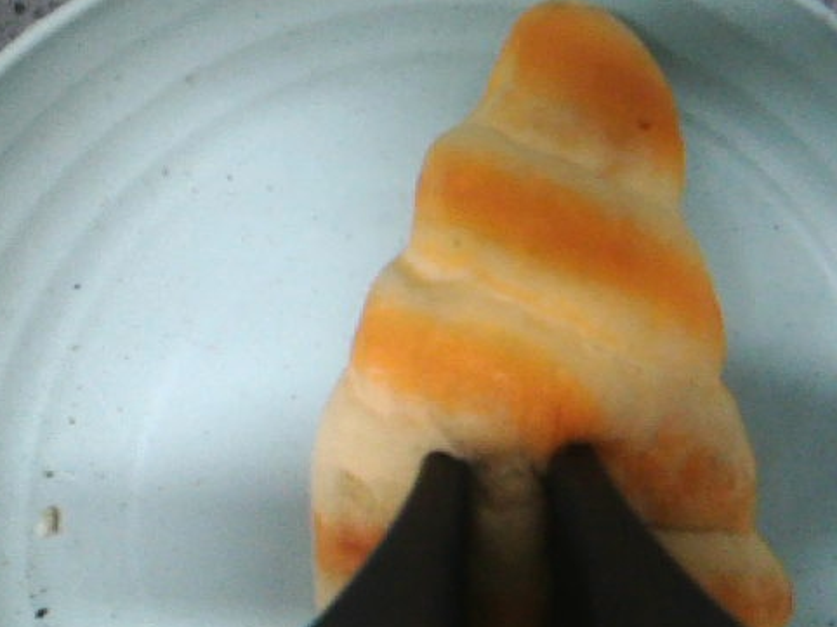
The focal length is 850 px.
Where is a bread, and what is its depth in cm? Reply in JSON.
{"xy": [546, 313], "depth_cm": 11.9}
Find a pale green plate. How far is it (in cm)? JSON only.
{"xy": [183, 164], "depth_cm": 15.1}
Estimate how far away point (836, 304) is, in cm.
17.1
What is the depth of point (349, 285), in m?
0.157
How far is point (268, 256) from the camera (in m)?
0.155
